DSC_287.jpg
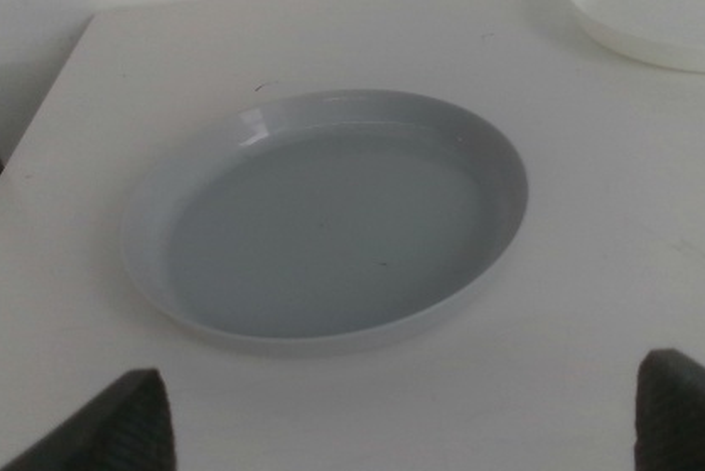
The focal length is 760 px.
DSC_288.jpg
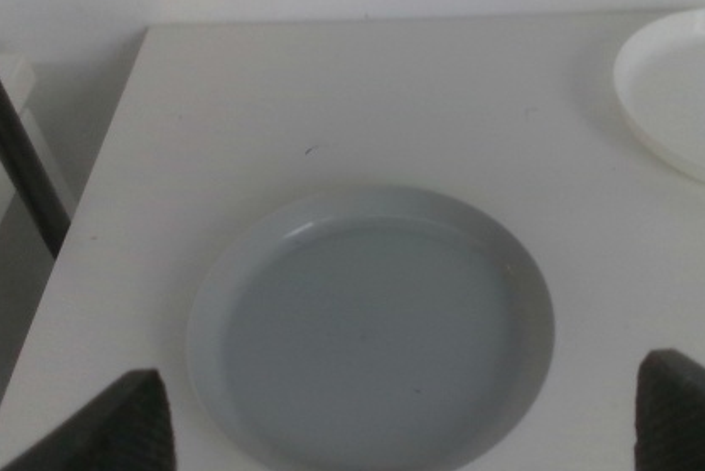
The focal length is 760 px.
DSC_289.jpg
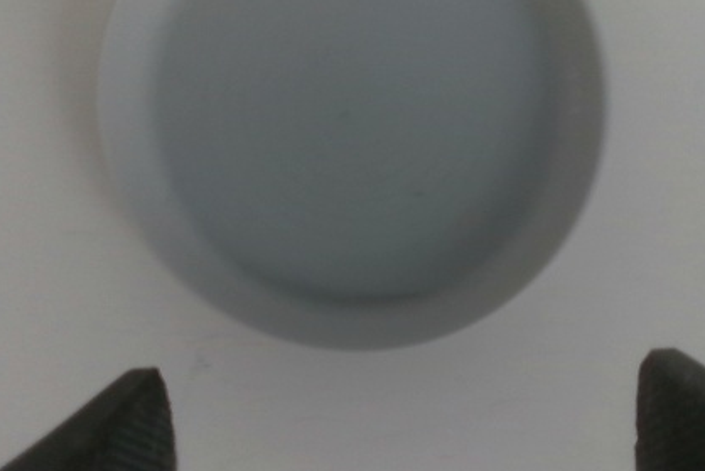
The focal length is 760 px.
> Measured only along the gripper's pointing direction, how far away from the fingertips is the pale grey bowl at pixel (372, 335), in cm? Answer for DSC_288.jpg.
~26.1 centimetres.
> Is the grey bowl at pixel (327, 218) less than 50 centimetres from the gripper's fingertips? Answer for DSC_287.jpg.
Yes.
